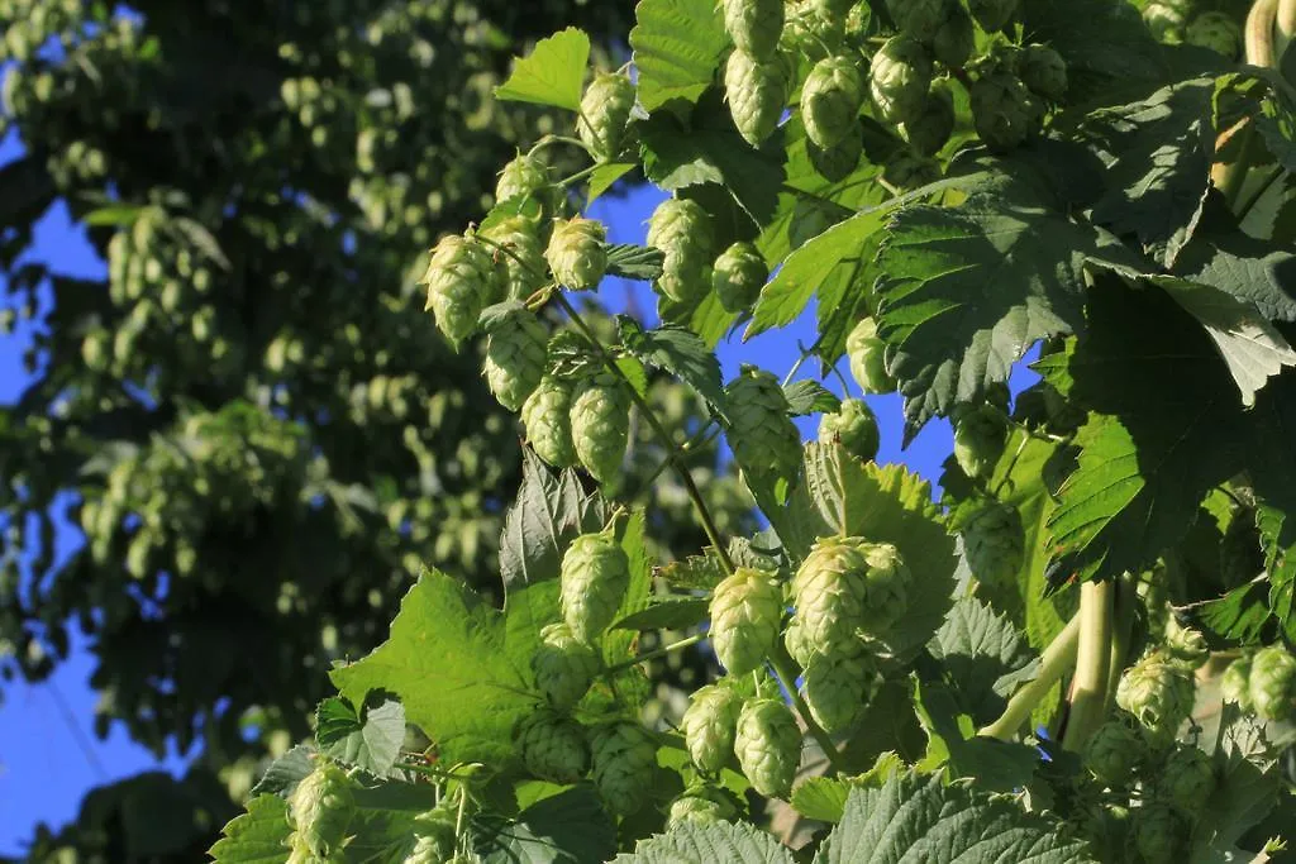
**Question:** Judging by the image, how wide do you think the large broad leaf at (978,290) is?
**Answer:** about 3.0 in

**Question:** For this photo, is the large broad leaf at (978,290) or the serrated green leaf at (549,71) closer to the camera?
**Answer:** the large broad leaf

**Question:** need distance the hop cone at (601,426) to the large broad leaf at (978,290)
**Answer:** about 5.1 in

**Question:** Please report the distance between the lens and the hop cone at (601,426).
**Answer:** about 34.8 in

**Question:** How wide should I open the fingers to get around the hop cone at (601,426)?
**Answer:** about 0.7 in

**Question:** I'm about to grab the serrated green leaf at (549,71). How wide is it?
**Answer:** about 1.1 in

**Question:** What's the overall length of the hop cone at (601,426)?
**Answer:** about 1.4 in

